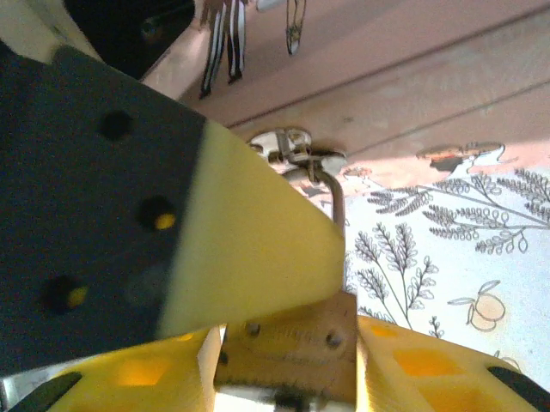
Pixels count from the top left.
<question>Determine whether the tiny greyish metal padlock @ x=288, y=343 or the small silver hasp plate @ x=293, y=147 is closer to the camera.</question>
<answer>the tiny greyish metal padlock</answer>
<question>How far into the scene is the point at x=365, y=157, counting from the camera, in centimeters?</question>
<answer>11.1 cm</answer>
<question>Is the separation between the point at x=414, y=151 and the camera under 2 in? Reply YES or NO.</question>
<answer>NO</answer>
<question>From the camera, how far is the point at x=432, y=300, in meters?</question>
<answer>0.134 m</answer>
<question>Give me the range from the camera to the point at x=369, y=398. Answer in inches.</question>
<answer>2.8 in</answer>
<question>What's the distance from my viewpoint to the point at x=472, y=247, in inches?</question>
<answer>5.1 in</answer>
